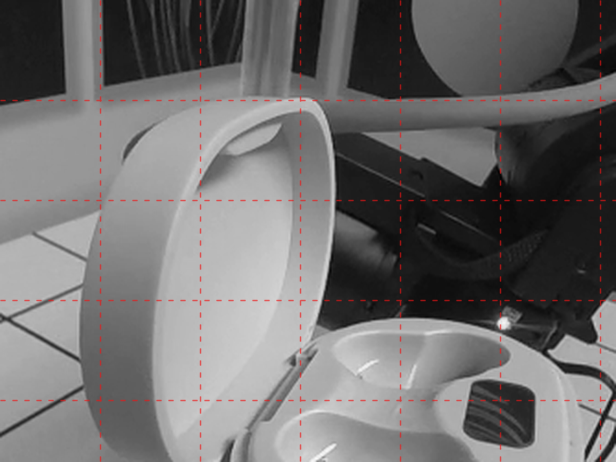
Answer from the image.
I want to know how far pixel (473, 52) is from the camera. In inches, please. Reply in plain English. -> The camera is 30.1 in from pixel (473, 52).
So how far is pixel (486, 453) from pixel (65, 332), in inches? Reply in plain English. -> The distance is about 19.9 in.
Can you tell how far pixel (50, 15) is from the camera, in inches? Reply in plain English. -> Somewhere near 25.4 in.
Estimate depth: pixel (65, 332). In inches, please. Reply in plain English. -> Around 21.3 in.
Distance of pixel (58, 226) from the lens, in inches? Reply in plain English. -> About 27.1 in.
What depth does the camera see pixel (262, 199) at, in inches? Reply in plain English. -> Estimated at 4.2 in.
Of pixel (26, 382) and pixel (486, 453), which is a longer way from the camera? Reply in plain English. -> I'd go with pixel (26, 382).
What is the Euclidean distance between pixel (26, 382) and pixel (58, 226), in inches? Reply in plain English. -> About 9.0 in.
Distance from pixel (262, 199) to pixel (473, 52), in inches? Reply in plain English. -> It's about 27.8 in.
